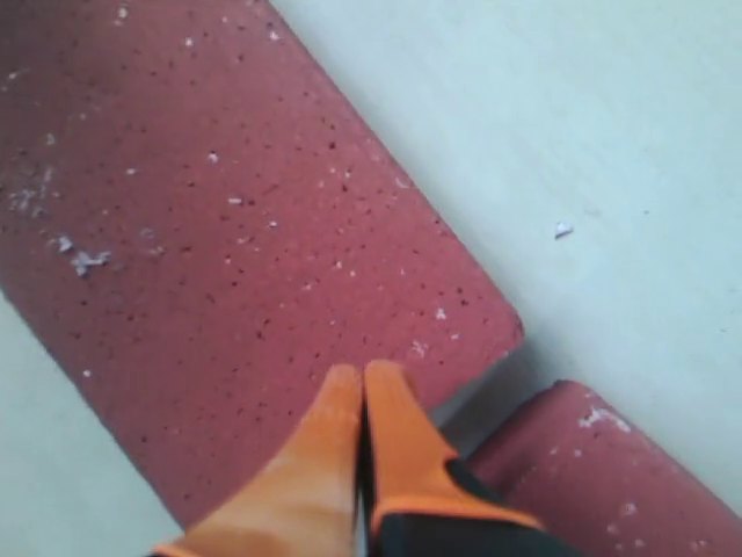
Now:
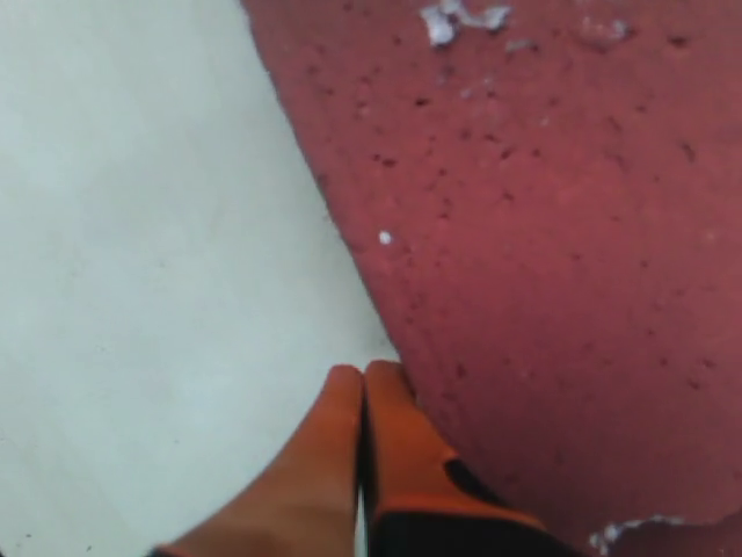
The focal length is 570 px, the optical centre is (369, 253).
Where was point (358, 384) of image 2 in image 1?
on the gripper
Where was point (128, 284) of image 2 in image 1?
[46, 438]
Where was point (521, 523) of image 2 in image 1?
on the gripper
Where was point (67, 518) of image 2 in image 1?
out of view
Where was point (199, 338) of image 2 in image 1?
[96, 462]
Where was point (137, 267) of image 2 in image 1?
[49, 425]
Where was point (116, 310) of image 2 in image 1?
[43, 457]
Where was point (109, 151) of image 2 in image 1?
[20, 356]
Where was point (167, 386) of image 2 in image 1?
[84, 502]
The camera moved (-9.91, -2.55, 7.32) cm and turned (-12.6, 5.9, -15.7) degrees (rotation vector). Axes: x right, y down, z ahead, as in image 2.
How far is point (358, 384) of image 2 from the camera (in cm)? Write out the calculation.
Match in image 1: it moves with the camera, so can't triangulate
Estimated depth ≈ 10.4 cm
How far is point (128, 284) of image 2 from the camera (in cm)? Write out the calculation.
Match in image 1: (46, 438)
Lens distortion: small
Corrected for the turn = (46, 438) rotated by (12.6, -5.9, 15.7) degrees = (-48, 212)
Disparity in x = -48 - 128 = -176 px
Pixels from centre = -48 - 369 = -417 px
Depth = (focal length × move right - pixels from centre × move ahead) / disparity = (570 × (-9.91) - (-417) × 7.32) / (-176) = (-5648.7 - (-3052.44)) / (-176) = -2596.26 / (-176) = 14.8 cm
